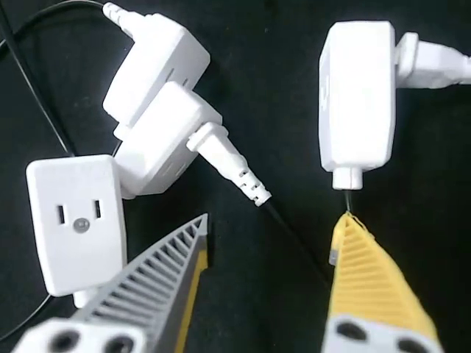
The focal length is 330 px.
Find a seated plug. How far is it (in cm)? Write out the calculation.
Position in the image: (434, 62)
Edge pixels: (433, 43), (433, 88)
Size in pixels = 88 - 43 = 45 px
Physical size ≈ 1.6 cm
Distance from the camera = focal length · physical size / size in pixels = 330 · 1.6 / 45 = 11.7 cm
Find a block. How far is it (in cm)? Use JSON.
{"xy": [78, 220], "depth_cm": 12.0}
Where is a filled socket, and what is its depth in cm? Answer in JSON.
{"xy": [357, 102], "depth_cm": 10.7}
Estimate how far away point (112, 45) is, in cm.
18.4
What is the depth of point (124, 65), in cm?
14.4
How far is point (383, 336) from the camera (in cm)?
7.0
